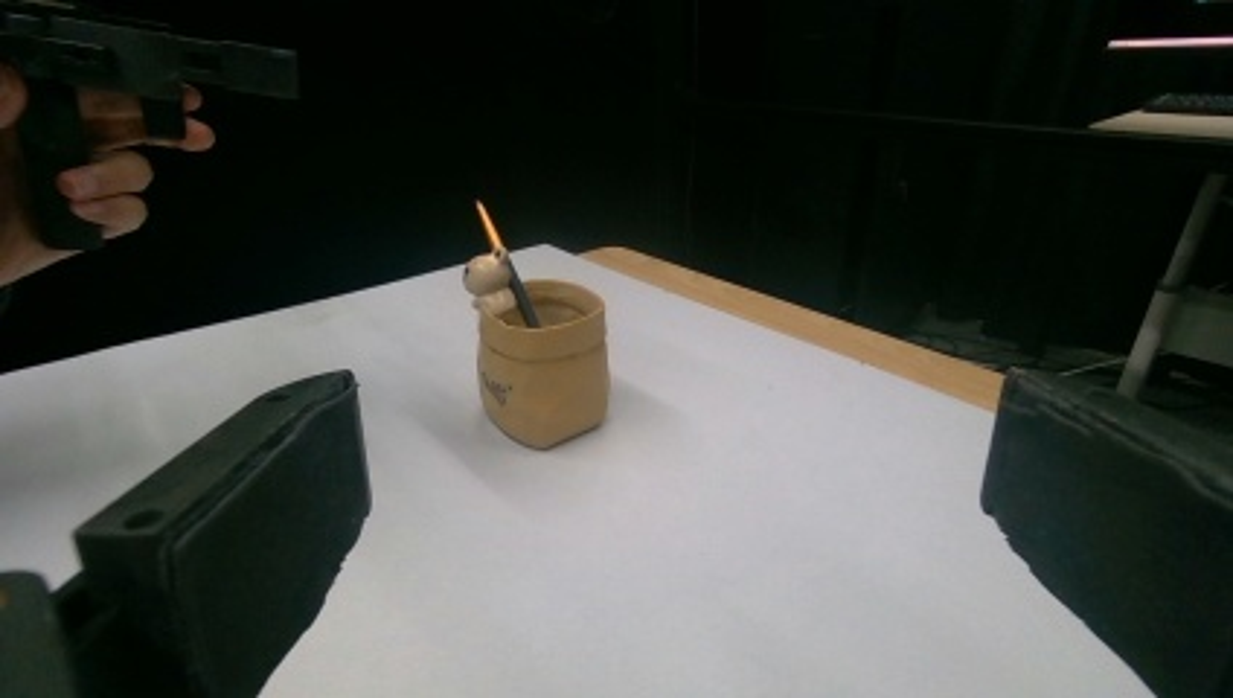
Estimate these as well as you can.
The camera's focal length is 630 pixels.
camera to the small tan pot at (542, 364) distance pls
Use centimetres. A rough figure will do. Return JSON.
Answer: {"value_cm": 34}
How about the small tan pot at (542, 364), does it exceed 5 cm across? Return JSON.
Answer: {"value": true}
